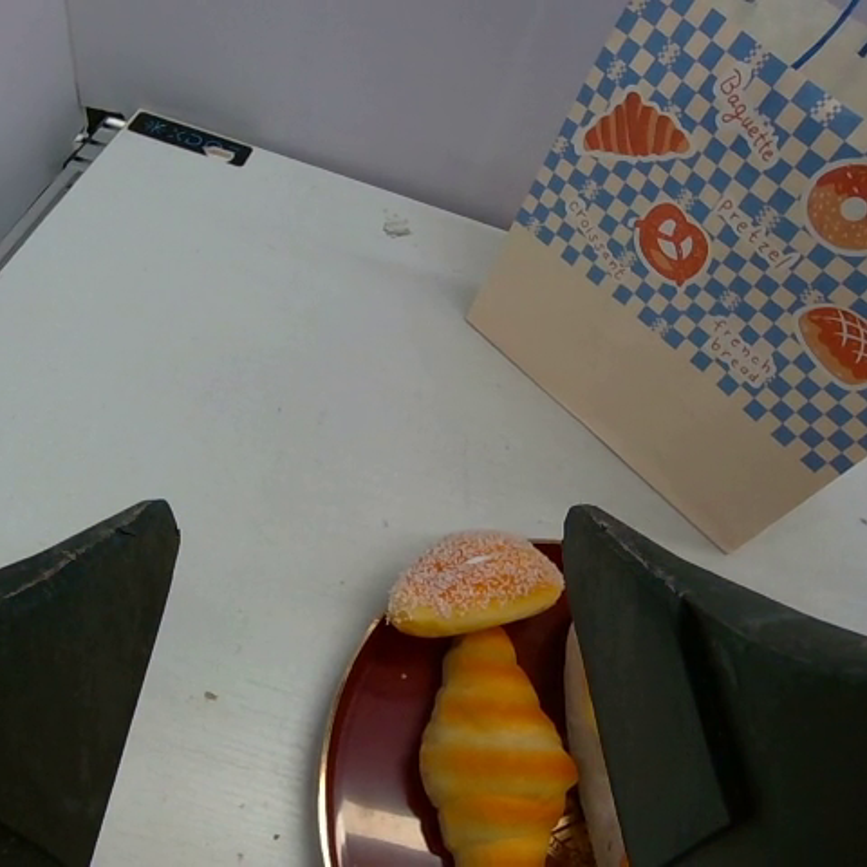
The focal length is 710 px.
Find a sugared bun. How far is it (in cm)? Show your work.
Pixel: (474, 582)
Endpoints: (460, 534), (481, 629)
Span in pixels = sqrt((481 - 460)^2 + (629 - 534)^2) = 97 px
Actual span ≈ 5.3 cm
Distance = focal length * actual span / span in pixels = 710 * 5.3 / 97 = 38.8 cm
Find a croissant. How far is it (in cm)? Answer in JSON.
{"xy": [495, 750], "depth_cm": 35.5}
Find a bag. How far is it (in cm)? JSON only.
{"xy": [748, 271], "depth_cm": 41.6}
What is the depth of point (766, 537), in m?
0.545
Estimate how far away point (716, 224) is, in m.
0.417
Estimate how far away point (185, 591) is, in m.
0.417
